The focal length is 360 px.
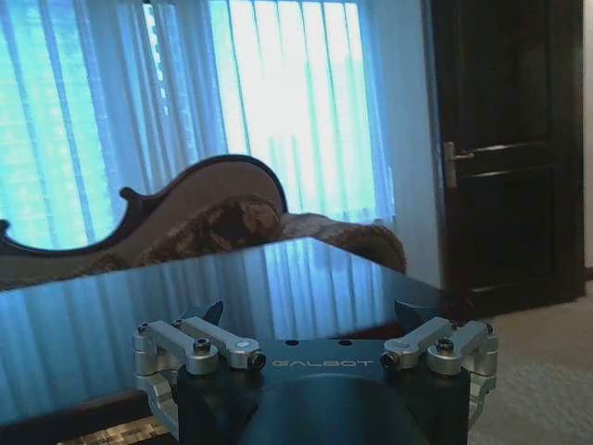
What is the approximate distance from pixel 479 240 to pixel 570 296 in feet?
2.095

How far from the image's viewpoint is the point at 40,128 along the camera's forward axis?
1.761 meters

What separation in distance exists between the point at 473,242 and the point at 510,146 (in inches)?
20.69

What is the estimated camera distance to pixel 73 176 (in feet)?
5.984

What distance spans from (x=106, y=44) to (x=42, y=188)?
790mm

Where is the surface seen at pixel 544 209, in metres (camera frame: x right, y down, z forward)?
(1.338, -0.081, 1.921)

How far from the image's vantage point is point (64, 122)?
5.887 ft

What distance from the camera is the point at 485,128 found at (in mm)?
1837

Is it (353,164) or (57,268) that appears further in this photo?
(353,164)

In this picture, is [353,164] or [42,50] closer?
[42,50]

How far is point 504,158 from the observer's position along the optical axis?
1.865 meters

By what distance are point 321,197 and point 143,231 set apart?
105.7 centimetres

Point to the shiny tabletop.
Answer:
[278,287]

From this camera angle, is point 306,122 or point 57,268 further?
point 306,122

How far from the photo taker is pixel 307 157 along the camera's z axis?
222.1cm

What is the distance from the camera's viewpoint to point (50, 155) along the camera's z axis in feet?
5.851

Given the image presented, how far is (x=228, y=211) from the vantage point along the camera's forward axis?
5.422 feet

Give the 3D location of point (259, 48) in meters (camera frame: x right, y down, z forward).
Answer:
(-0.195, -1.019, 2.091)
